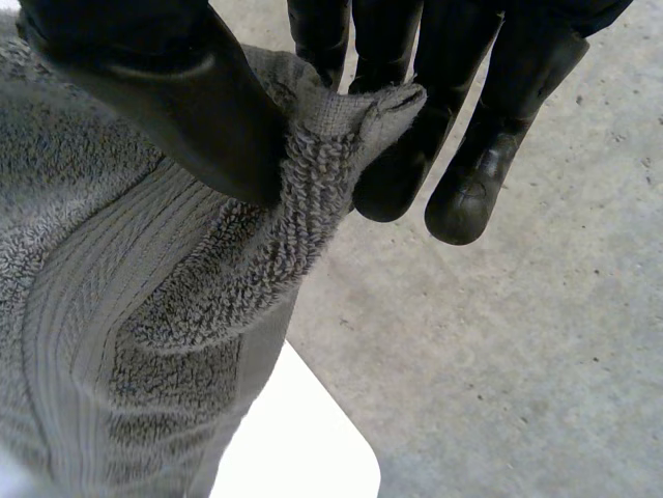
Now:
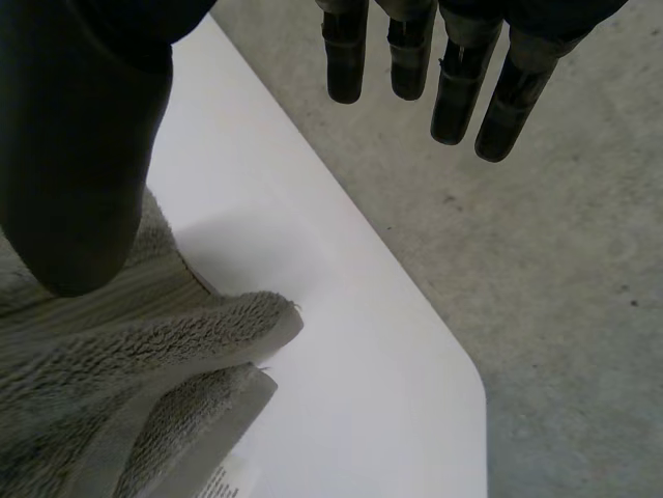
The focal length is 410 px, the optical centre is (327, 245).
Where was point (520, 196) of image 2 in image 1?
[392, 320]
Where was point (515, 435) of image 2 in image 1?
out of view
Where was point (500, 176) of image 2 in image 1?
[377, 305]
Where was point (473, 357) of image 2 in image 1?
[374, 446]
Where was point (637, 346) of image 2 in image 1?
[487, 431]
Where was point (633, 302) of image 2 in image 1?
[479, 396]
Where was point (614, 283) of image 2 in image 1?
[464, 383]
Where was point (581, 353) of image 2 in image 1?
[451, 439]
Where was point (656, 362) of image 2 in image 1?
[502, 443]
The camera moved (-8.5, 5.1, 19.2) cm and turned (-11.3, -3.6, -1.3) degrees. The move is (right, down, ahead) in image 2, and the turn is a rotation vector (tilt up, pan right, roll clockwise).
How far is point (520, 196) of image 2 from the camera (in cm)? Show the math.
In image 1: (392, 320)
Lens distortion: small
Without the rotation = (392, 320) rotated by (11.3, 3.6, 1.3) degrees = (417, 240)
Parallax in x = 417 - 520 = -103 px
Pixels from centre = 417 - 327 = 90 px
Depth = (focal length × move right - pixels from centre × move ahead) / parallax = (410 × (-8.5) - 90 × 19.2) / (-103) = (-3485 - 1728) / (-103) = -5213 / (-103) = 50.6 cm
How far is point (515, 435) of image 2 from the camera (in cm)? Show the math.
In image 1: out of view, so can't triangulate
Depth ≈ 59.7 cm
